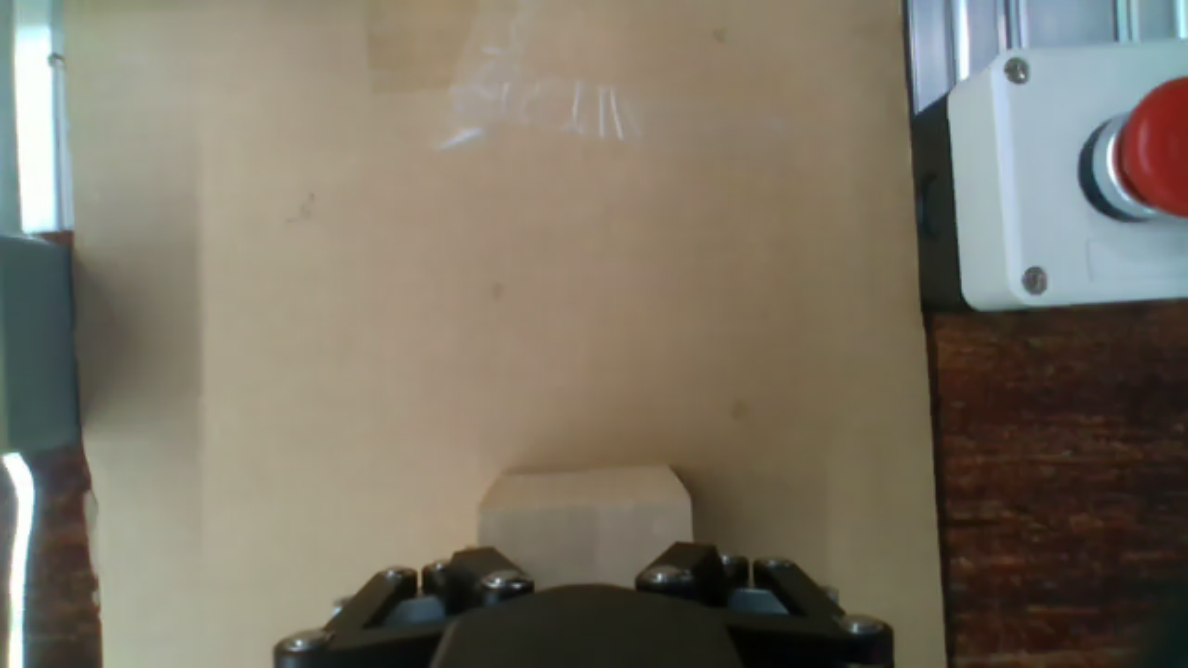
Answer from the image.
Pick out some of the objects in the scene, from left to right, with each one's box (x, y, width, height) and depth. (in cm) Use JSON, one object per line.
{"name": "brown cardboard sheet", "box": [65, 0, 878, 666], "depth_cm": 29.0}
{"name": "clear tape", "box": [438, 0, 353, 150], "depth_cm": 28.9}

